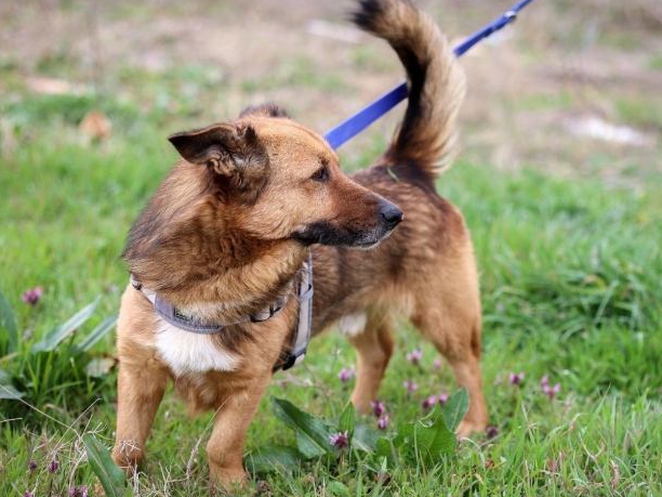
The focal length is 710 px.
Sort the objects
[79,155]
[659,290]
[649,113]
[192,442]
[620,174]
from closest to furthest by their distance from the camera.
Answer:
[192,442], [659,290], [79,155], [620,174], [649,113]

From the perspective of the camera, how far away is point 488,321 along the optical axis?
4.52 m

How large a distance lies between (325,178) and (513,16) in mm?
1903

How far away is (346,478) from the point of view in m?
2.85

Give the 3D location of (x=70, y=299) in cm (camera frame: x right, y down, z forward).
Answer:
(-149, 29, 407)

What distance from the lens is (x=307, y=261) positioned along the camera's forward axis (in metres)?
3.06

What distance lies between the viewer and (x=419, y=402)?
380 cm

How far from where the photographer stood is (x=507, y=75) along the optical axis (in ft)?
27.1

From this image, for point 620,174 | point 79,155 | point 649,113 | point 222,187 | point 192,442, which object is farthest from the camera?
point 649,113

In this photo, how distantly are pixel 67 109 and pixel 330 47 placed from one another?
4.97 meters

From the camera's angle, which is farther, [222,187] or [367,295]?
[367,295]

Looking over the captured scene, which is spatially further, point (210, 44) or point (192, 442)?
point (210, 44)

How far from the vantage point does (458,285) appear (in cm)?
367

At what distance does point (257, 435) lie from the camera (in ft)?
10.6

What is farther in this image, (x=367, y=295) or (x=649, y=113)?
(x=649, y=113)

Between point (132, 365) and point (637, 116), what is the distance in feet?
25.4

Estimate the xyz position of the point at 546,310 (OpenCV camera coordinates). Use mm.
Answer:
(1359, 388, 4465)

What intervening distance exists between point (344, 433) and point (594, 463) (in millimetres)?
1025

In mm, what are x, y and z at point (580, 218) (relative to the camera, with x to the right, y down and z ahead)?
(2015, -245, 5731)

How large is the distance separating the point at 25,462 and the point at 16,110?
16.6 ft

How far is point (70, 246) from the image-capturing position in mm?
4619

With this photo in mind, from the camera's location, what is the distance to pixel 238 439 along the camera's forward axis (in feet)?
9.14

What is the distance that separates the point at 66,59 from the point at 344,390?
660cm
